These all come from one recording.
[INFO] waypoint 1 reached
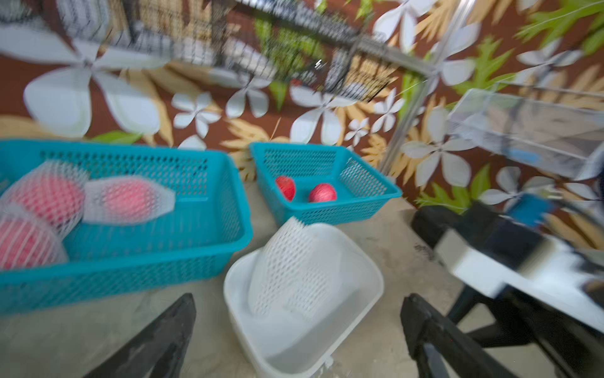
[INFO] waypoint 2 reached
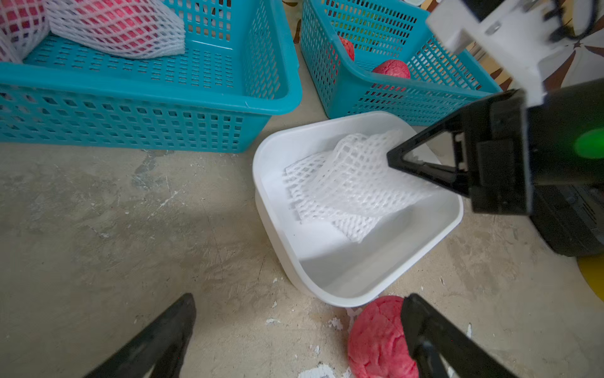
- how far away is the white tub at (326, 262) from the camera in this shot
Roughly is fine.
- 24 centimetres
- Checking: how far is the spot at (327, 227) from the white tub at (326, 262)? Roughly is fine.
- 4 centimetres
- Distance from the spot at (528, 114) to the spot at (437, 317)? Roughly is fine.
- 14 centimetres
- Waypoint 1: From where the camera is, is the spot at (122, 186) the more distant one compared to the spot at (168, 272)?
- yes
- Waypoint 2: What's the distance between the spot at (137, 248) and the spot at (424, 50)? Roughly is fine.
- 64 centimetres
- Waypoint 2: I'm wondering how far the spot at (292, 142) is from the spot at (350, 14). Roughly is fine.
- 35 centimetres
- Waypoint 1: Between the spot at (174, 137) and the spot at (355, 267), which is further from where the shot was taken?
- the spot at (174, 137)
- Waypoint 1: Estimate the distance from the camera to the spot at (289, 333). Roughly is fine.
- 31 centimetres
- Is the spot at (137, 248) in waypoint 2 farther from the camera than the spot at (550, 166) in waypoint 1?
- no
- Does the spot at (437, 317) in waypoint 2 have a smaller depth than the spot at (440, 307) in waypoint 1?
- yes
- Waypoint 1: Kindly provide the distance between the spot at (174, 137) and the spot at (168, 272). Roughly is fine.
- 31 centimetres
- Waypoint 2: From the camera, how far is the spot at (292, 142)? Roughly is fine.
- 23 centimetres
